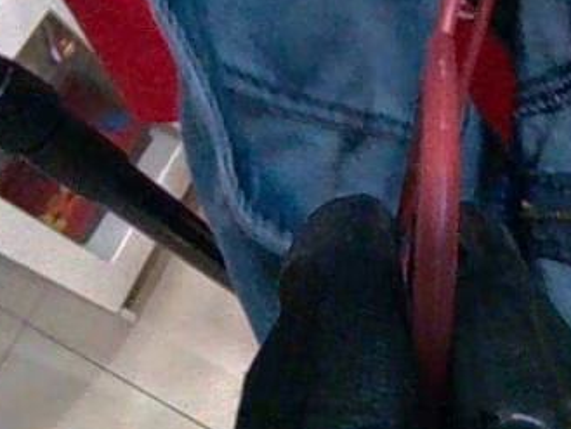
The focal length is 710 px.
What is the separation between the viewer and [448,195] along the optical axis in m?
0.07

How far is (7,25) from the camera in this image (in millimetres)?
892

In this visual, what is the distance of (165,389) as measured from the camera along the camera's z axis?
43.03 inches

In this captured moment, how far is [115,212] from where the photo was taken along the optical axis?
1.139ft

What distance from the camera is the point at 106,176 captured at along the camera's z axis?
0.33 metres

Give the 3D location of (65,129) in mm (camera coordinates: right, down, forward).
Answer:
(-91, -35, 303)

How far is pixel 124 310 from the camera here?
1163 mm

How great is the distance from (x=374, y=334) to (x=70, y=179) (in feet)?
0.90

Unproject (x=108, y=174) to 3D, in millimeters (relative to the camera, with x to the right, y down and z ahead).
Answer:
(-79, -18, 328)

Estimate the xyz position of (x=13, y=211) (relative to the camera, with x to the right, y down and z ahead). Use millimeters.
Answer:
(-347, -5, 947)

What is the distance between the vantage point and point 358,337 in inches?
2.52

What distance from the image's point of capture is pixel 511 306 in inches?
2.66

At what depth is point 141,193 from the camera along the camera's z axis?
1.141 ft
